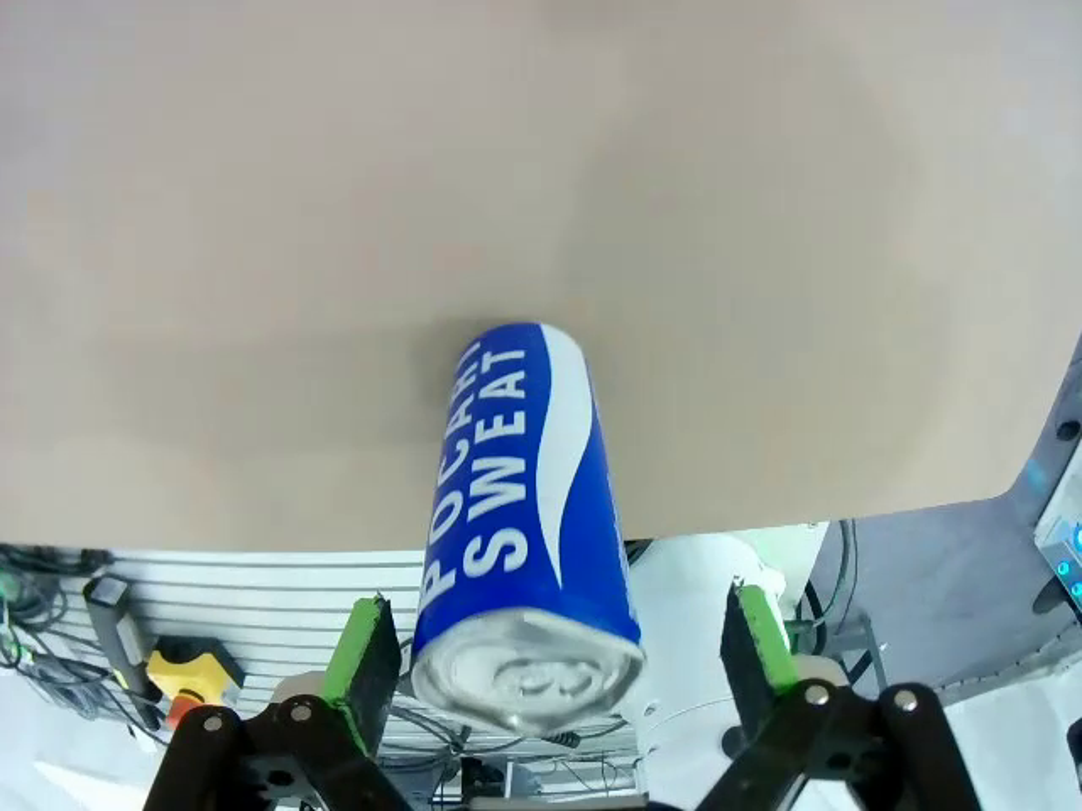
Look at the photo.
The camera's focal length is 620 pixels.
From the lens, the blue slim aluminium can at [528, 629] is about 11 centimeters away.
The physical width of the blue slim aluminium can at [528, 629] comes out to 4 centimeters.
